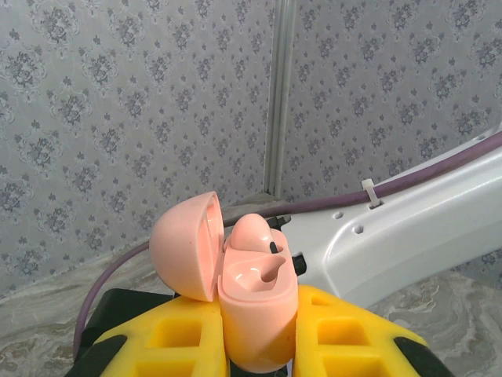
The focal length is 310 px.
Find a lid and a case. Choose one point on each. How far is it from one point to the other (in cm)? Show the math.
Lid: at (184, 247), depth: about 7.0 cm
Case: at (259, 331), depth: about 6.9 cm
Difference across the image: about 2.5 cm
Depth difference = 7.0 - 6.9 = 0.1 cm
Distance = sqrt(difference across the image^2 + depth difference^2) = sqrt(2.5^2 + 0.1^2) = 2.5 cm
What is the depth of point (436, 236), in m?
0.167
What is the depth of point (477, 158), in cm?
16.8
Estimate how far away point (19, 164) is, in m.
0.495
